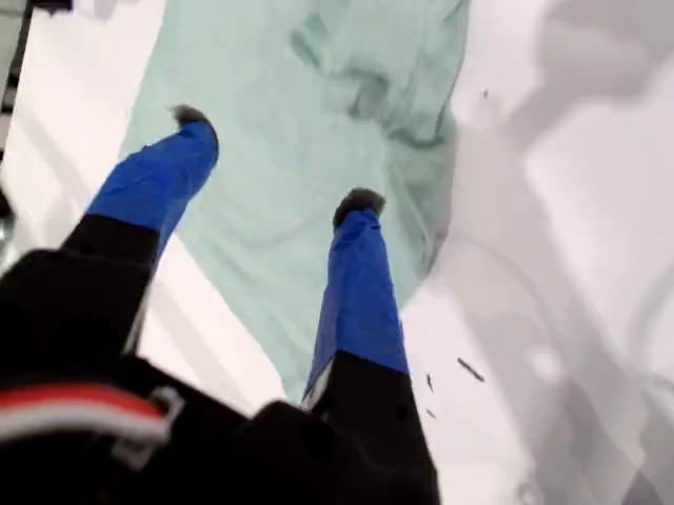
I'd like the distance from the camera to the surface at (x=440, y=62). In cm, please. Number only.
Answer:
25.4
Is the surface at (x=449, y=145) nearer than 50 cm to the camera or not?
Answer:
yep
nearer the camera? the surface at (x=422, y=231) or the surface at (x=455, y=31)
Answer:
surface at (x=455, y=31)
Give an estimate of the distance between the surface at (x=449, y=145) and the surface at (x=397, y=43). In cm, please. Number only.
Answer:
5.9
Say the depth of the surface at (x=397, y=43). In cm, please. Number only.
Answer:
26.5
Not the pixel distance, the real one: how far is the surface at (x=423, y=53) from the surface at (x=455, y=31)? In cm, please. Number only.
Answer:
1.8
